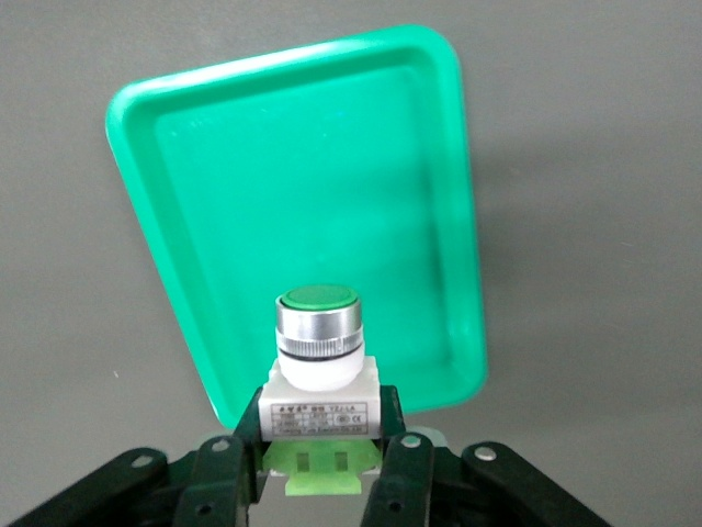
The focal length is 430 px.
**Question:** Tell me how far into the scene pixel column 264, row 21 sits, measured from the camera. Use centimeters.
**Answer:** Somewhere near 31.5 cm.

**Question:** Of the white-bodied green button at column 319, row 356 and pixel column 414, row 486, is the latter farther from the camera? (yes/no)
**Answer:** No

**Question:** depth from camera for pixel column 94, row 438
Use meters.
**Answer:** That's 0.457 m.

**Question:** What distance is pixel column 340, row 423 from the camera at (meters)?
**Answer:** Approximately 0.126 m.

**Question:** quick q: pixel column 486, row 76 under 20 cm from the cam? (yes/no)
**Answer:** No

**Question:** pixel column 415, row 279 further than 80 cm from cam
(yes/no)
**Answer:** No

